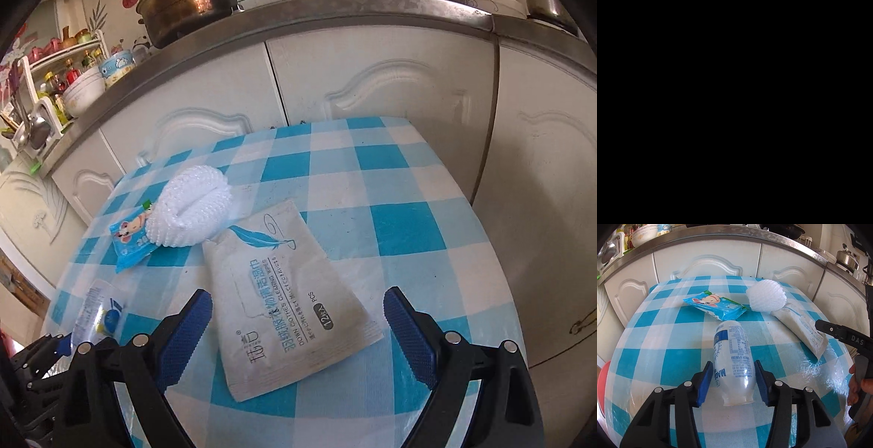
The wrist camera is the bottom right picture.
camera-to-blue-checked table at (648, 362) minus camera-to-empty white plastic bottle at (733, 354), in inches?
0.8

Need the closer of point (783, 258) and the blue snack wrapper at (716, 306) to the camera.
blue snack wrapper at (716, 306)

Given 16 inches, is point (781, 309) nearer the camera than that?
yes

Is point (817, 346) farther from the camera than point (758, 382)?
yes

For point (817, 360) and point (783, 264), which is farther from the camera?
point (783, 264)

